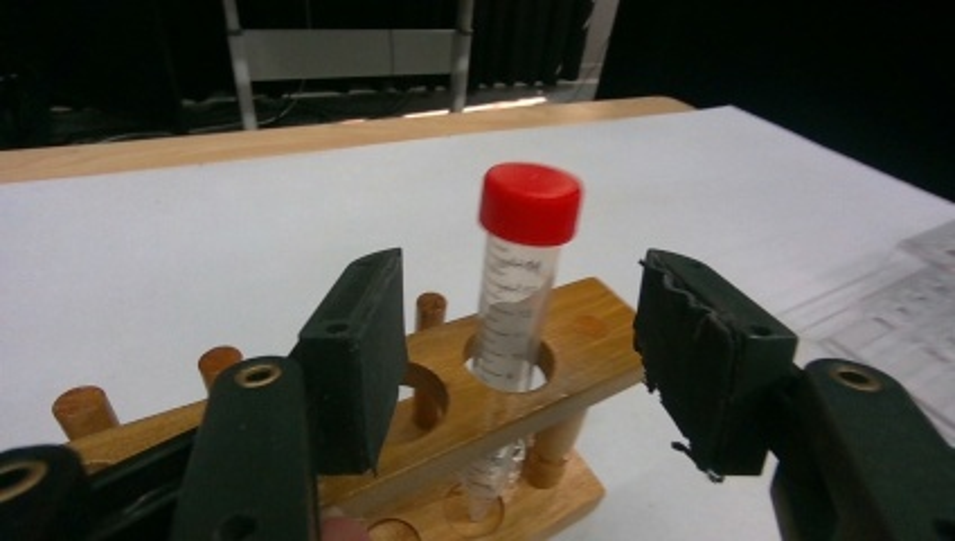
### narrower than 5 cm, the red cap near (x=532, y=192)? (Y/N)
Y

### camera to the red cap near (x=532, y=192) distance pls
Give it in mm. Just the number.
94

